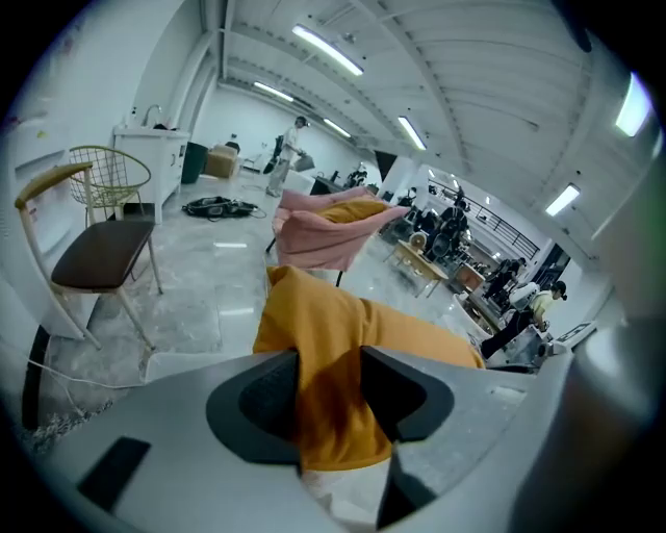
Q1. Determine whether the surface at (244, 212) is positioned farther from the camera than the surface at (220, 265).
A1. yes

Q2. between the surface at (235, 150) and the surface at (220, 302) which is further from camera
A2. surface at (235, 150)

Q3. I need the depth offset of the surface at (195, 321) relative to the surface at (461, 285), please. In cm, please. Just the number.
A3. -275

